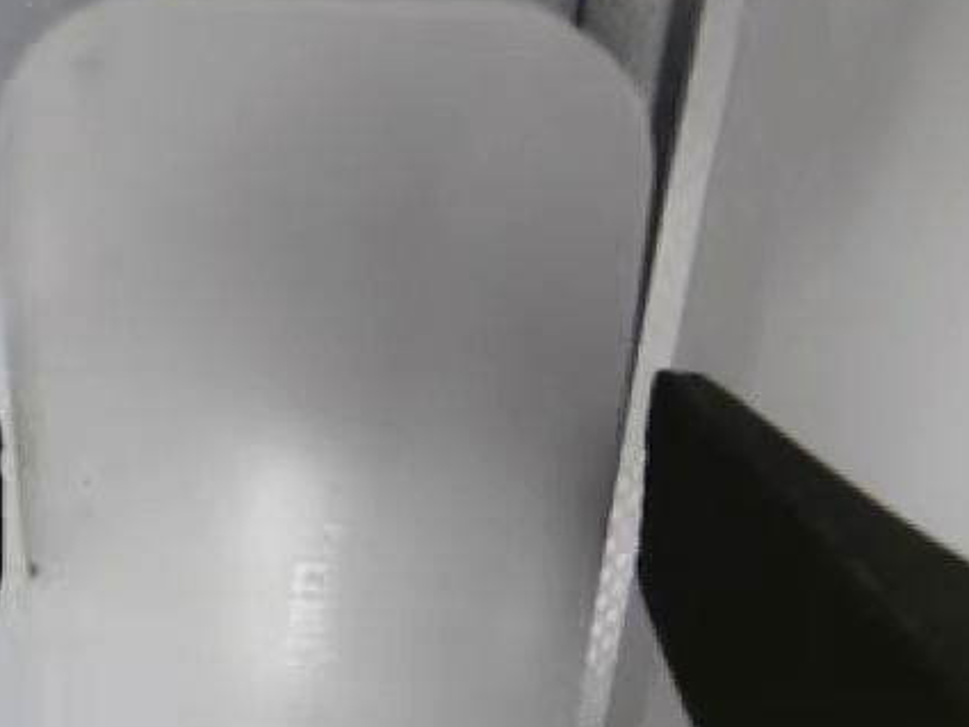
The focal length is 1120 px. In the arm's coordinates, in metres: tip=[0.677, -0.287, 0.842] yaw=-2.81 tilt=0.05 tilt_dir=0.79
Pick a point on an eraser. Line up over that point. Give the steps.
Eraser: at (324, 242)
Going straight down, the gripper lands at: (318, 455)
Offset right in the image ~ 0.001 m
Offset up in the image ~ 0.025 m
Image right, in the arm's axes = (cos(yaw), sin(yaw)) = (cos(-2.81), sin(-2.81)) = (-0.946, -0.326)
Image up, in the arm's axes = (-sin(yaw), cos(yaw)) = (0.326, -0.946)
Move = offset right * image right + offset up * image up = 0.001 * (-0.946, -0.326) + 0.025 * (0.326, -0.946) = (0.007, -0.024) m
New position = tip + move = (0.677, -0.287) + (0.007, -0.024) = (0.684, -0.311) m
Length of the move = sqrt(0.007**2 + (-0.024)**2) = 0.025 m
Lined up before the move (within 0.02 m)? 0.025 >= 0.02, so no
